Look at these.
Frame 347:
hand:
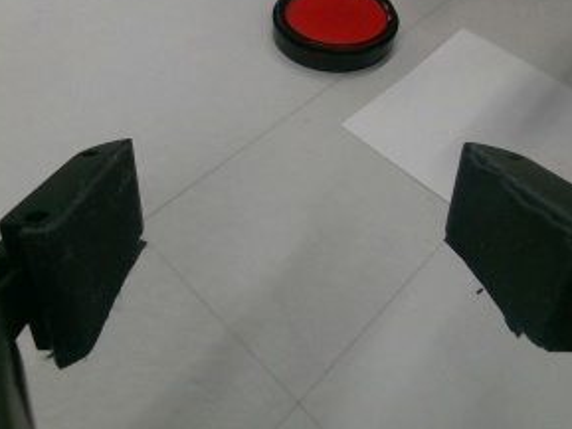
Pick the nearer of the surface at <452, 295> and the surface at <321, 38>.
The surface at <452, 295> sits closer.
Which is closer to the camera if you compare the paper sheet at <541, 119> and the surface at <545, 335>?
I'd say the surface at <545, 335>.
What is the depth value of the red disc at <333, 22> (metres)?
Its depth is about 0.231m.
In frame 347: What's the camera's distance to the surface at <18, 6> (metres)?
Roughly 0.248m from the viewpoint.
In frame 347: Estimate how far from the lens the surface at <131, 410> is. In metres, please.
That's 0.137m.
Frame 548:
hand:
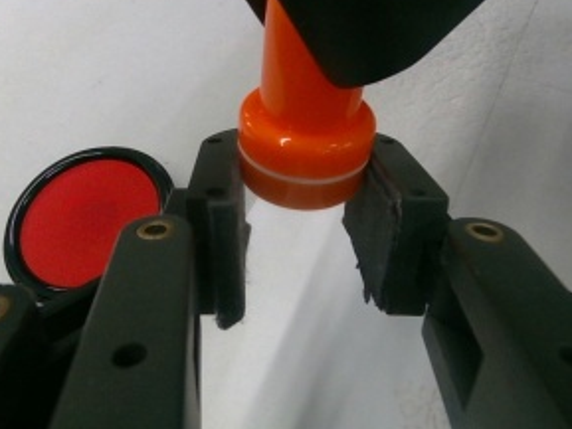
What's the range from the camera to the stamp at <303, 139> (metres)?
The camera is 0.084m from the stamp at <303, 139>.
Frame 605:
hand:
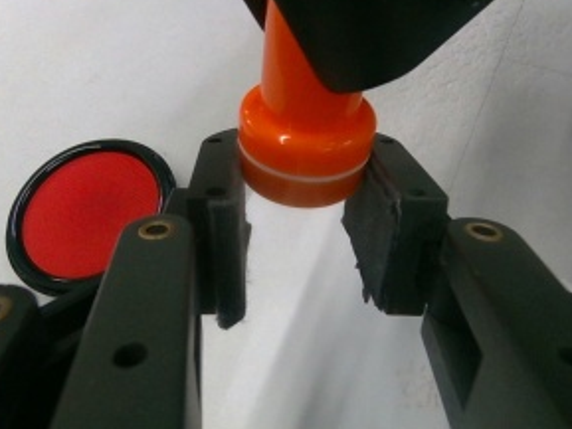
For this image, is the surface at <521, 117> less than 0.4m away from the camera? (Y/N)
Y
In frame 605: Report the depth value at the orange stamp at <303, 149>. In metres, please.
I'd estimate 0.083m.
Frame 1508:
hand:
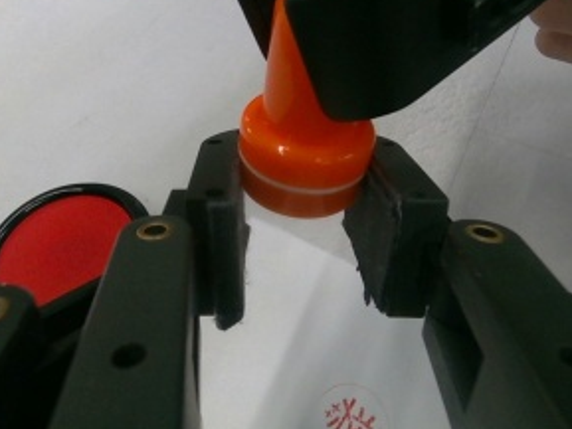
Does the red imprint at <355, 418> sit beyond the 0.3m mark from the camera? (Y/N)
N
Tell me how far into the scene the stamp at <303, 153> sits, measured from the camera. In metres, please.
About 0.088m.
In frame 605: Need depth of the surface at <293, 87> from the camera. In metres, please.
0.076m.
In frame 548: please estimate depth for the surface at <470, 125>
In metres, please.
Its depth is about 0.187m.
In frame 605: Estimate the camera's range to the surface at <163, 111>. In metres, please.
Close to 0.201m.
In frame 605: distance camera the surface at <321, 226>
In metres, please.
Close to 0.166m.
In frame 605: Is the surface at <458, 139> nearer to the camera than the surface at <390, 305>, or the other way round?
That would be the surface at <390, 305>.
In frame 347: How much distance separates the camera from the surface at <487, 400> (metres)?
I'd estimate 0.145m.
